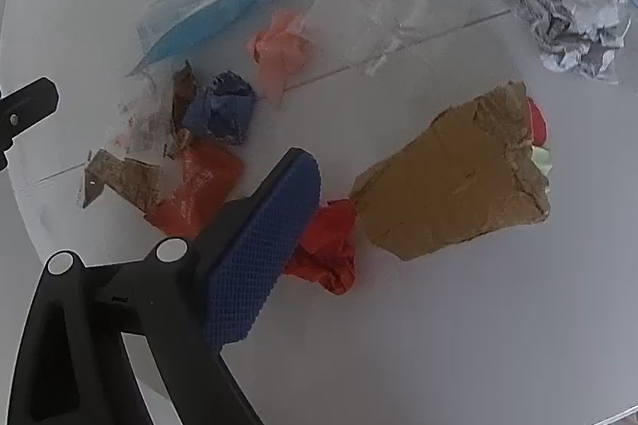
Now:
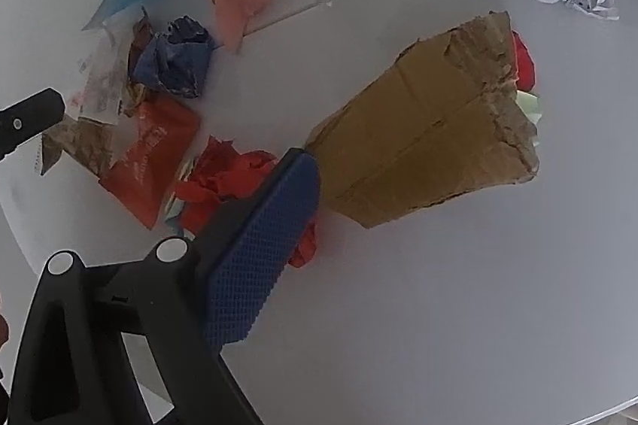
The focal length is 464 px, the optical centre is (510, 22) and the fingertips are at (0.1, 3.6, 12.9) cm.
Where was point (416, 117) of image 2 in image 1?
[450, 171]
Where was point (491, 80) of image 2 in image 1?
[511, 142]
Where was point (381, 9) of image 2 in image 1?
[411, 72]
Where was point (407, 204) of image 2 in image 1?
[440, 241]
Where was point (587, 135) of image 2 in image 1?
[592, 183]
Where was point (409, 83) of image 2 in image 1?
[444, 143]
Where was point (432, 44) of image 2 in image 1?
[462, 111]
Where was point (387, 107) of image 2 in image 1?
[425, 162]
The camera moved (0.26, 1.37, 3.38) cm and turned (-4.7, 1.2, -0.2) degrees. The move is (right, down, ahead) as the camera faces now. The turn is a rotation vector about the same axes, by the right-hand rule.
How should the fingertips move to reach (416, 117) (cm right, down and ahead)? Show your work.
Same point in image 1: (450, 171)
Lens distortion: small
Without the rotation = (450, 171) rotated by (4.7, -1.2, 0.2) degrees = (441, 130)
Shift in x = 441 - 416 = 25 px
Pixels from centre = 441 - 510 = -69 px
Depth = (focal length * move right - pixels from centre * move ahead) / shift = (464 * 0.26 - (-69) * 3.38) / 25 = (120.64 - (-233.22)) / 25 = 353.86 / 25 = 14.2 cm
Right of the camera = (x - centre x) * depth / focal length = (416 - 510) * 14.2 / 464 = -2.9 cm
Down from the camera = (y - centre y) * depth / focal length = (117 - 22) * 14.2 / 464 = 2.9 cm
From the fingertips = (right, down, depth) - fingertips = (-2.9, 2.9, 14.2) - (0.1, 3.6, 12.9) = (-3.0, -0.7, 1.3) cm
Would the fingertips close on that exact spot? maybe
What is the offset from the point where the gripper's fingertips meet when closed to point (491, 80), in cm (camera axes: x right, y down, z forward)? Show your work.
Same point in image 1: (511, 142)
Lens distortion: too large to triangulate
Depth ~ 14.7 cm
Right of the camera = (x - centre x) * depth / focal length = (491 - 510) * 14.7 / 464 = -0.6 cm
Down from the camera = (y - centre y) * depth / focal length = (80 - 22) * 14.7 / 464 = 1.8 cm
From the fingertips = (right, down, depth) - fingertips = (-0.6, 1.8, 14.7) - (0.1, 3.6, 12.9) = (-0.7, -1.8, 1.8) cm
Would the fingertips close on that exact spot? no
